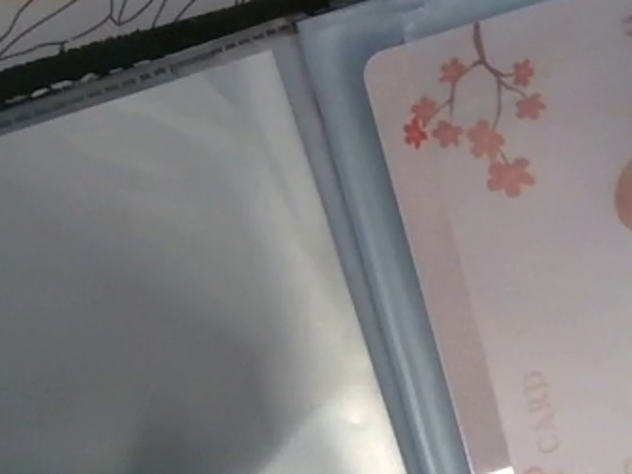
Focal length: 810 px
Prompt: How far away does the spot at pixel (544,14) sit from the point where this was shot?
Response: 0.102 metres.

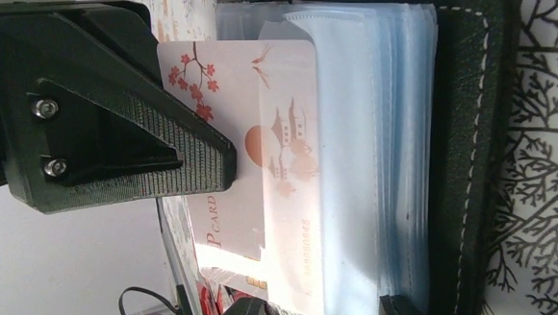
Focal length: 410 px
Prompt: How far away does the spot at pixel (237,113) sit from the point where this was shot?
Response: 0.122 metres.

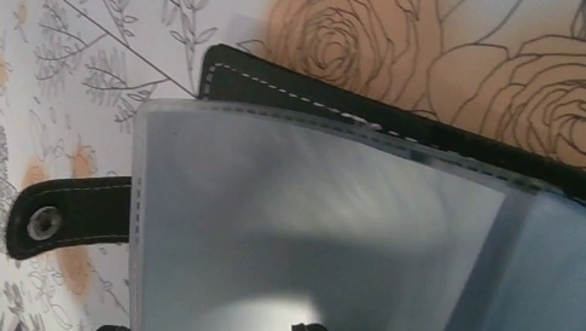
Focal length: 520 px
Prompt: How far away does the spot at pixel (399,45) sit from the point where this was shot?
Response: 0.093 metres.

